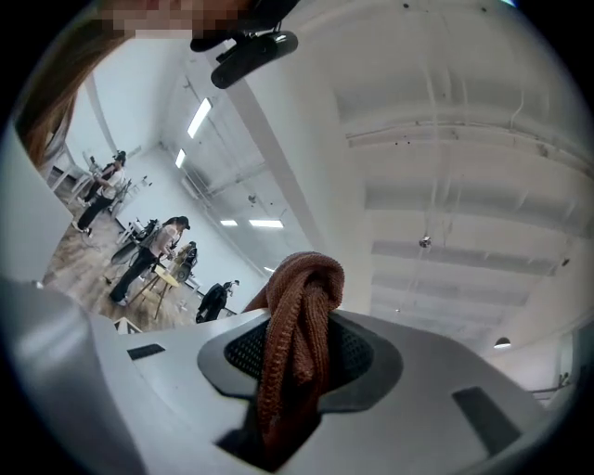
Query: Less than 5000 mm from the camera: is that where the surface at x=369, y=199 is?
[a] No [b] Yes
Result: b
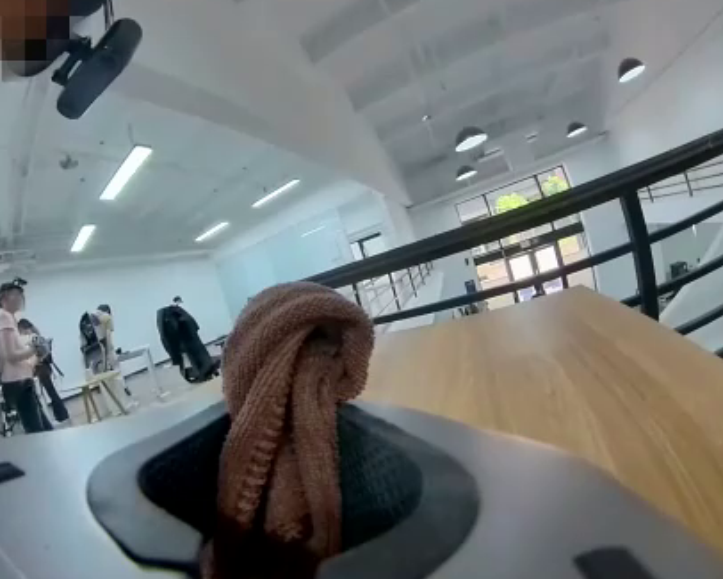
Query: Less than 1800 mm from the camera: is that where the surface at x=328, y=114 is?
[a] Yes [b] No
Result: b
